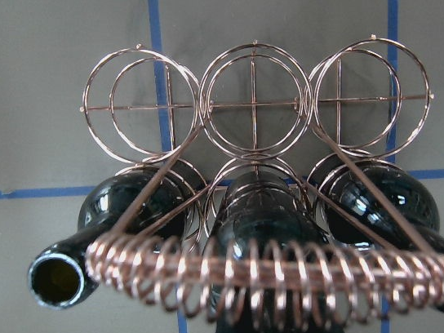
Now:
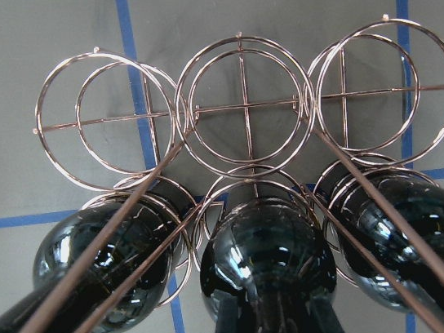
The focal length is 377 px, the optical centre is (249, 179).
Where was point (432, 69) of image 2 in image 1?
[415, 83]
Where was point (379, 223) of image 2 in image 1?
[356, 200]
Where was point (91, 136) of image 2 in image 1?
[119, 120]
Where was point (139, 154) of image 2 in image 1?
[157, 140]
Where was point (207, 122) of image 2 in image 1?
[219, 116]
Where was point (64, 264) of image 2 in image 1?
[105, 213]
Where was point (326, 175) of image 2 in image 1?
[319, 167]
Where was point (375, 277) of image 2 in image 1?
[353, 241]
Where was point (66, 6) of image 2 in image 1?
[105, 7]
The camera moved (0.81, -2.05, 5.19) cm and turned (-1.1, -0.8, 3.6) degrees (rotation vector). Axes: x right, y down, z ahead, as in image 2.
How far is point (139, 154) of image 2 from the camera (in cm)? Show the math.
In image 1: (157, 140)
Lens distortion: small
Corrected for the turn = (157, 140) rotated by (1.1, 0.8, -3.6) degrees = (160, 139)
Parallax in x = 160 - 139 = 21 px
Pixels from centre = 160 - 249 = -89 px
Depth = (focal length * move right - pixels from centre * move ahead) / parallax = (377 * 0.81 - (-89) * 5.19) / 21 = (305.37 - (-461.91)) / 21 = 767.28 / 21 = 36.5 cm
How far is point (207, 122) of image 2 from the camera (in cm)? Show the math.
In image 1: (219, 116)
Lens distortion: small
Corrected for the turn = (219, 116) rotated by (1.1, 0.8, -3.6) degrees = (220, 110)
Parallax in x = 220 - 207 = 13 px
Pixels from centre = 220 - 249 = -29 px
Depth = (focal length * move right - pixels from centre * move ahead) / parallax = (377 * 0.81 - (-29) * 5.19) / 13 = (305.37 - (-150.51)) / 13 = 455.88 / 13 = 35.1 cm
